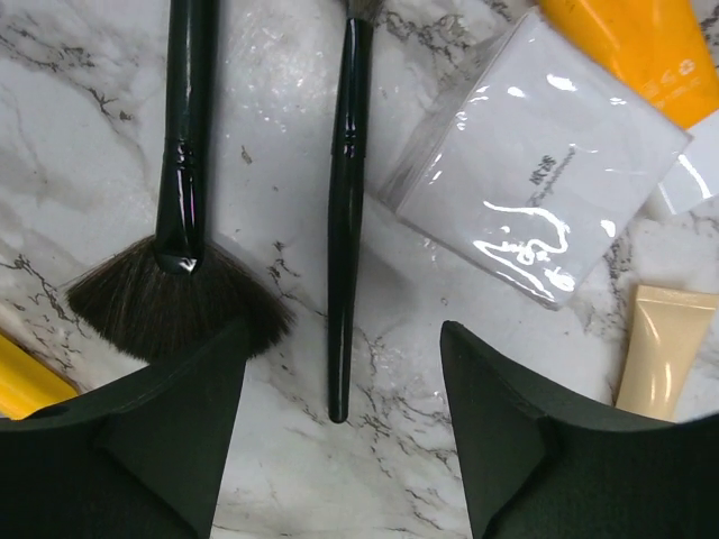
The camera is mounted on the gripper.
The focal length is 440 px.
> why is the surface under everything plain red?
it isn't, it's white with grey marbling
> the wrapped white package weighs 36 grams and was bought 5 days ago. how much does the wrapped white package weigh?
36 grams
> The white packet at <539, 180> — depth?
112 mm
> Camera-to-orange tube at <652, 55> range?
132 mm
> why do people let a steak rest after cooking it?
resting helps the meat hold on to its juices when you cut it.
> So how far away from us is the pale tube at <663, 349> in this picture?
169 mm
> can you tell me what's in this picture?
two dark-handled brushes, a shiny white plastic-wrapped package and some yellow, orange and beige items lie on a marbled surface, with two black gripper fingers at the bottom.
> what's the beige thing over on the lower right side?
tube
